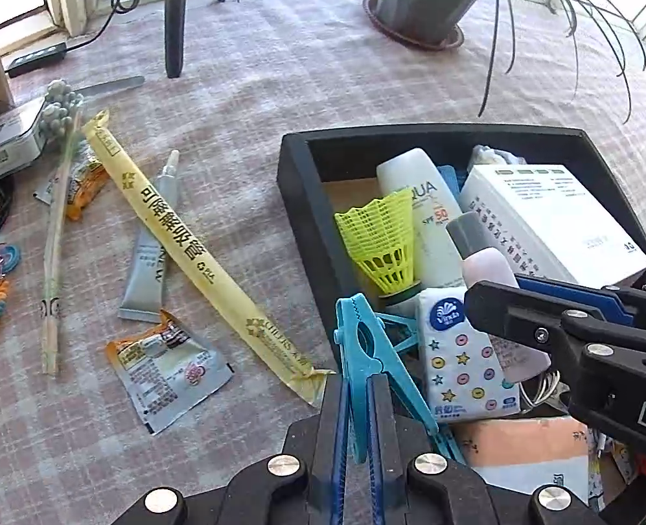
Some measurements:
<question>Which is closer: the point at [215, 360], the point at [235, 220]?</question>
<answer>The point at [215, 360].</answer>
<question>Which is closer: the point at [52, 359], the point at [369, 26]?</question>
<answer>The point at [52, 359].</answer>
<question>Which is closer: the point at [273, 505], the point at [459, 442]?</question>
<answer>The point at [273, 505].</answer>
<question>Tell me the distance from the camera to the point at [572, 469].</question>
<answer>~7.2 inches.</answer>
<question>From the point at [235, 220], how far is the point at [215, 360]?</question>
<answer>~3.7 inches.</answer>
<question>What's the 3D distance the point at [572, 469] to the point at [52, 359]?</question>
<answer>~12.6 inches.</answer>
